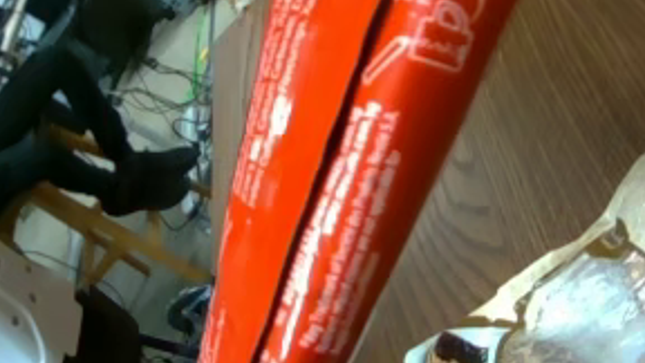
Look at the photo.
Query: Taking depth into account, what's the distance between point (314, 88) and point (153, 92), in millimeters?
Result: 3404 mm
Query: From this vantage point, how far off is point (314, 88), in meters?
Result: 0.067 m
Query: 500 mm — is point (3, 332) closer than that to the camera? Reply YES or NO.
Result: YES
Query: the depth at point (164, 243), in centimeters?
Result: 224.2 cm
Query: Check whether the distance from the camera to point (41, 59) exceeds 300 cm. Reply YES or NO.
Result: NO
